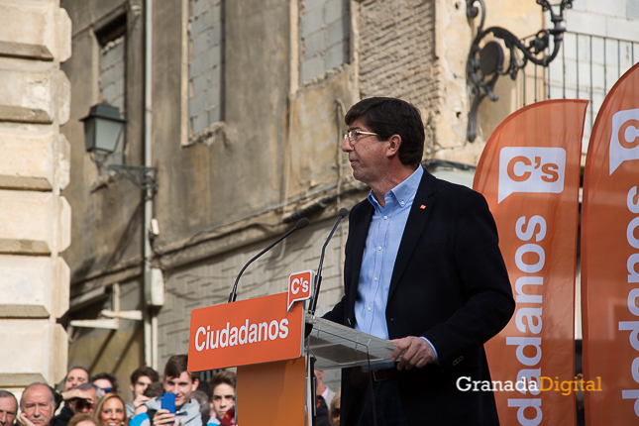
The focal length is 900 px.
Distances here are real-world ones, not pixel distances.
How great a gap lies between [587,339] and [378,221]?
1877mm

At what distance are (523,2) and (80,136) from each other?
30.7 ft

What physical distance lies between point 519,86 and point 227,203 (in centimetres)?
456

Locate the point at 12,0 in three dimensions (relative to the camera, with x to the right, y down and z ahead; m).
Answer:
(-2.05, -1.42, 6.01)

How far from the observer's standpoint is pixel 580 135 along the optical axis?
213 inches

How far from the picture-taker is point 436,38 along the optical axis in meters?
9.37

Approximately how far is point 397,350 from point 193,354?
781mm

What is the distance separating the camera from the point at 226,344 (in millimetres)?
3061

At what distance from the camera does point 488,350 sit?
17.0 feet

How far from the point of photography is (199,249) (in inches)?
507

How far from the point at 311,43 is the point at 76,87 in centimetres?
712

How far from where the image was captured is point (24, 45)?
601cm

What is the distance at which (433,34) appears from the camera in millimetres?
9414

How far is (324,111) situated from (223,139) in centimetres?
224

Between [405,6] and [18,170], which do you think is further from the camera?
[405,6]

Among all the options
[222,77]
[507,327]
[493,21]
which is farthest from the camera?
[222,77]

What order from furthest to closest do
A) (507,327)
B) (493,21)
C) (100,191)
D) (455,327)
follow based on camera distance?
(100,191) → (493,21) → (507,327) → (455,327)

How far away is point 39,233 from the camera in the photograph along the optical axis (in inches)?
230

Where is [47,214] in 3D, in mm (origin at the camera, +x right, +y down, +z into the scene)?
(-1780, 10, 5867)

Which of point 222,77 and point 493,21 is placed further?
point 222,77

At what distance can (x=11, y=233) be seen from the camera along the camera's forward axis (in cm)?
575

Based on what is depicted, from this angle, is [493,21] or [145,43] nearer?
[493,21]

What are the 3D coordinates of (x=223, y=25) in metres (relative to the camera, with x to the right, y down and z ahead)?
(-1.38, -2.70, 12.92)
